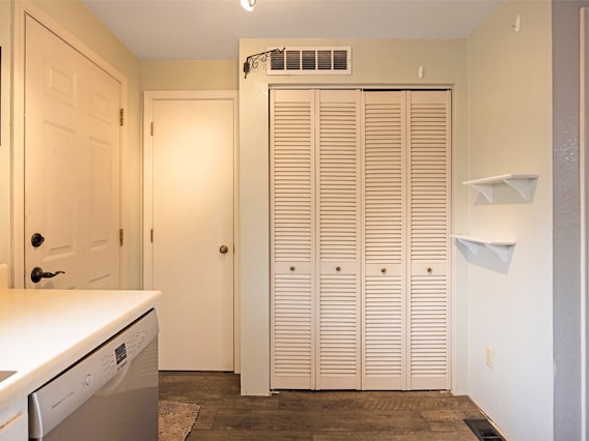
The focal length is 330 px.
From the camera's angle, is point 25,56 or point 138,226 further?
point 138,226

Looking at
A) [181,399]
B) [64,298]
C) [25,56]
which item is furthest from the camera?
[181,399]

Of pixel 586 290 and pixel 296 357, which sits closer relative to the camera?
pixel 586 290

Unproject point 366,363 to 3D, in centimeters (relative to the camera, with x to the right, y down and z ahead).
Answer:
(49, 97, 221)

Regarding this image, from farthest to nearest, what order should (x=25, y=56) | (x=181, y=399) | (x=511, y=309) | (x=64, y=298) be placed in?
(x=181, y=399), (x=511, y=309), (x=25, y=56), (x=64, y=298)

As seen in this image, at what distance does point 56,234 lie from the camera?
5.32 ft

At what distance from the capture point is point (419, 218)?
221 cm

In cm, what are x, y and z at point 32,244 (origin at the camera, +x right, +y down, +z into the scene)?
(-119, 11, 147)

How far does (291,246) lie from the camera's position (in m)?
2.23

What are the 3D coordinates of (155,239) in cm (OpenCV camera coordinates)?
(-107, 15, 248)

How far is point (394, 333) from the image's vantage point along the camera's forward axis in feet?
7.24

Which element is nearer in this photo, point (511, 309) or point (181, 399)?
point (511, 309)

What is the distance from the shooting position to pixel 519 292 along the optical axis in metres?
1.68

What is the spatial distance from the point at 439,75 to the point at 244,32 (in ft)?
4.31

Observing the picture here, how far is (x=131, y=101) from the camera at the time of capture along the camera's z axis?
2.33 m

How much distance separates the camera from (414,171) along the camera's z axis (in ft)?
7.23

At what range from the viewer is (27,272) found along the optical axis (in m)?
1.44

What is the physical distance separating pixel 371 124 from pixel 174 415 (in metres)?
2.22

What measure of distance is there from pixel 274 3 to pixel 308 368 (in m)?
2.26

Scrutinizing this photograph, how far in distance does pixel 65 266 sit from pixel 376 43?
2.29 m

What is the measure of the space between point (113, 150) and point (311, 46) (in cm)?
148

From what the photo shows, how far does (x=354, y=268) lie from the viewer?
2.21m

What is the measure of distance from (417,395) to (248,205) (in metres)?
1.69
